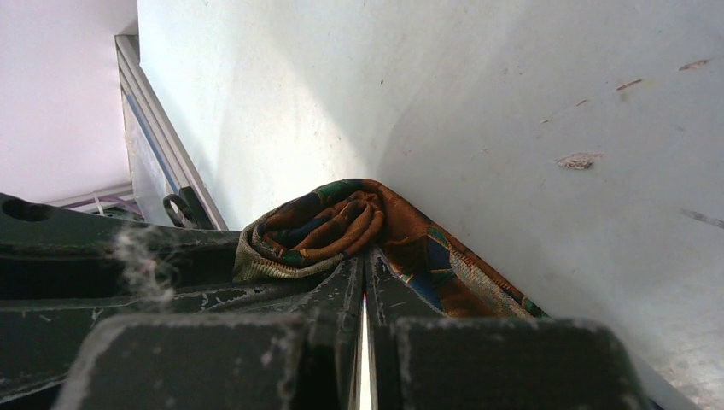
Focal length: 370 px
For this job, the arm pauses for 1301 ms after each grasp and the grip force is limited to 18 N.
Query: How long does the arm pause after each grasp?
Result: The arm pauses for 1301 ms after each grasp.
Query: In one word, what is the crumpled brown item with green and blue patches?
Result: Cloth
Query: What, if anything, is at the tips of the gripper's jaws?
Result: The jaw tips are at a piece of brown patterned cloth.
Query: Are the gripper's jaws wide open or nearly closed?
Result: The gripper's jaws are nearly closed.
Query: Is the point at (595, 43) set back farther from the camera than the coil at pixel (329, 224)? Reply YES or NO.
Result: NO.
